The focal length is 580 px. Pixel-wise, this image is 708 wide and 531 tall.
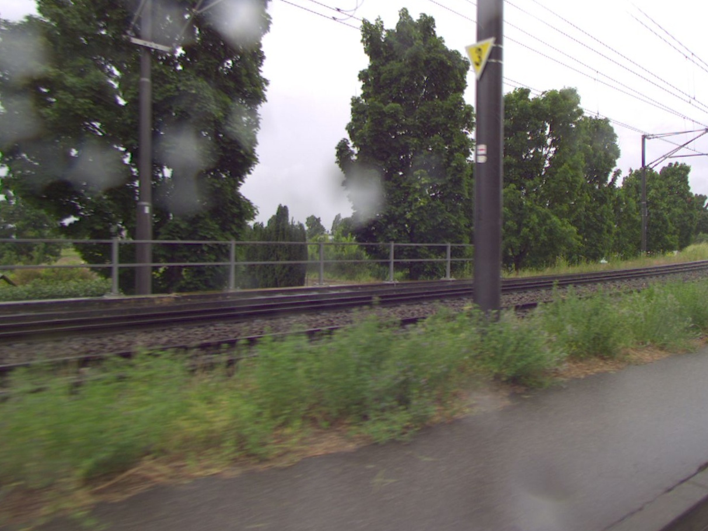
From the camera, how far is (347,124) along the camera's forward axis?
22.6 metres

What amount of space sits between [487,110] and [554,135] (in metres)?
23.8

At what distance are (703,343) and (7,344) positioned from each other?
8441 mm

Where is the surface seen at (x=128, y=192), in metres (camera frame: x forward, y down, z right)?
(13.97, -1.67, -5.34)

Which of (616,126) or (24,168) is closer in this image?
(24,168)

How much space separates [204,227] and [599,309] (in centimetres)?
1007

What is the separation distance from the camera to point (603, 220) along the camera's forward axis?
115 ft

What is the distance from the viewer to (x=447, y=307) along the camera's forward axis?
17.3ft

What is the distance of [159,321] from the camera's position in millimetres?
8574

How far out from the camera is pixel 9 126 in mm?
13409

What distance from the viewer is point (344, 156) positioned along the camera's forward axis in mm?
21358

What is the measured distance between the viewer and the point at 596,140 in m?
35.1

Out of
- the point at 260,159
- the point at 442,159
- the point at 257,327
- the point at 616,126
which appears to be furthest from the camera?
the point at 616,126

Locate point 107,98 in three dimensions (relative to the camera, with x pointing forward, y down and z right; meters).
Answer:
(13.93, -3.82, -5.86)

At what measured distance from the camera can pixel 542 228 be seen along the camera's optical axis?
85.9ft

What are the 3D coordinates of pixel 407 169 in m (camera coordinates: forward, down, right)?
(20.79, -3.34, 1.93)

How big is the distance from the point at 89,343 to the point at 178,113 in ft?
23.3

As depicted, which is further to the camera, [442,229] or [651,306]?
[442,229]

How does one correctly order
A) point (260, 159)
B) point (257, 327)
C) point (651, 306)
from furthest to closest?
point (260, 159) > point (257, 327) > point (651, 306)

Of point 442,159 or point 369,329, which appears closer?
point 369,329

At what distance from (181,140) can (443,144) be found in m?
9.62

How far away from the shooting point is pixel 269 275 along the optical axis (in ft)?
94.1

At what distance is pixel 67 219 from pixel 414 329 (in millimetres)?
9941
